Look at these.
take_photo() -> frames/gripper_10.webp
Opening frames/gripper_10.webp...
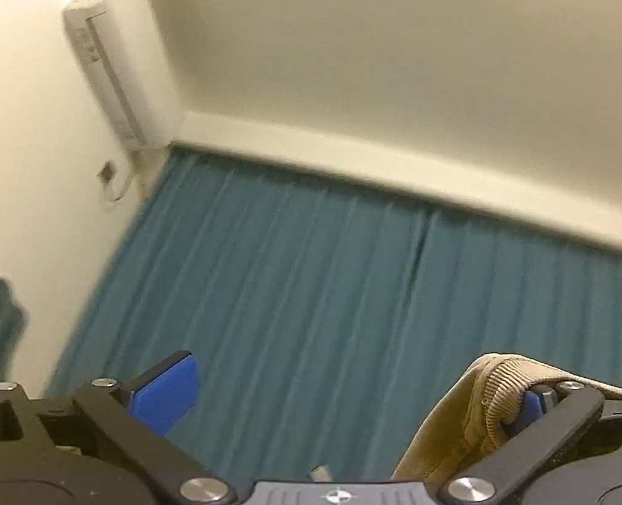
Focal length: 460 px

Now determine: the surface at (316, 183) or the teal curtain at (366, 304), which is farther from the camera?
the surface at (316, 183)
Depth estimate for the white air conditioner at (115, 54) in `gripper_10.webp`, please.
1.72 meters
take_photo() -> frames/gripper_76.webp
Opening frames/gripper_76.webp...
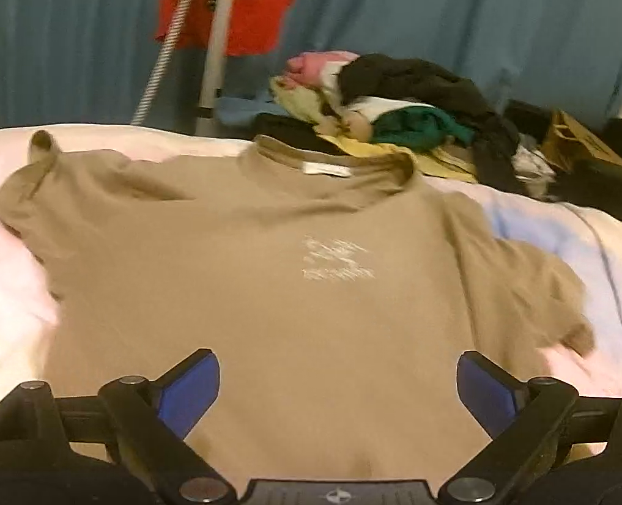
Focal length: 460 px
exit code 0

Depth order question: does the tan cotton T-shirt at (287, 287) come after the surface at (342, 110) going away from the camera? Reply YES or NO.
NO
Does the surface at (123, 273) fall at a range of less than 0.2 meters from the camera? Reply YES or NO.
NO
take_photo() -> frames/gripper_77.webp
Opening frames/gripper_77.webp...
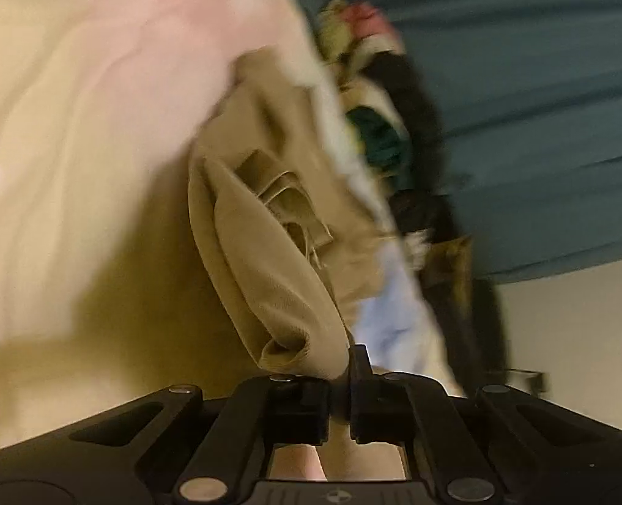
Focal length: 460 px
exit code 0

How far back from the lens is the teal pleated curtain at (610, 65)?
1.36 meters
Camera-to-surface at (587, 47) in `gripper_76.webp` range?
1.52 meters
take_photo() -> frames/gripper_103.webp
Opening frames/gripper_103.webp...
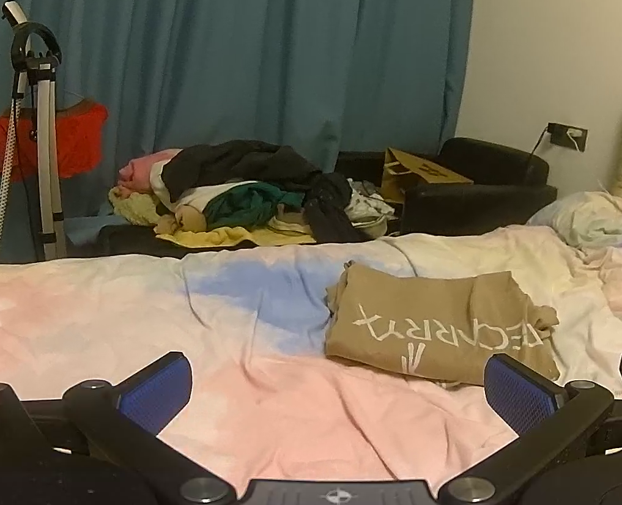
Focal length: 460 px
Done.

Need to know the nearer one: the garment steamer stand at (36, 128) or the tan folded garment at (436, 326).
the tan folded garment
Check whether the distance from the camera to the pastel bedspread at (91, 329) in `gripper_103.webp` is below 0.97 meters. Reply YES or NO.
YES
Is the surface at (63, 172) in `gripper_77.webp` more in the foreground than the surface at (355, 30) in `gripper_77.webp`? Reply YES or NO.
YES
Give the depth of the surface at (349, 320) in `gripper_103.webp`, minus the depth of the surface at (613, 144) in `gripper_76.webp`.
-1.02 meters
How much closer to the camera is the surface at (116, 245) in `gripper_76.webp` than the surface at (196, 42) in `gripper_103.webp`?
1.12 meters
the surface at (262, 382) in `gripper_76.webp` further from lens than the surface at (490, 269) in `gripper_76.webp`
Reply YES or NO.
NO
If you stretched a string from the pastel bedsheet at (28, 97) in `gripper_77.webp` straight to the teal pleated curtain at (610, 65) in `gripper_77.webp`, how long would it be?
1.85 meters
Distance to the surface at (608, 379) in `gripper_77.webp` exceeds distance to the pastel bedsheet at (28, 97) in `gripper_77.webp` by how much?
1.41 meters
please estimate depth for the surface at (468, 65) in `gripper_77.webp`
1.51 meters
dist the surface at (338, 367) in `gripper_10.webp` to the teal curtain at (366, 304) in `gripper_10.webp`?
0.32 meters
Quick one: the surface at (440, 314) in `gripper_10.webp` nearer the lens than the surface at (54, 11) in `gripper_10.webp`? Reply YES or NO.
NO
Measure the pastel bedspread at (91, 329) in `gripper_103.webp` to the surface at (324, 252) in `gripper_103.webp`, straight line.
0.43 meters
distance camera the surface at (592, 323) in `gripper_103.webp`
0.62 meters
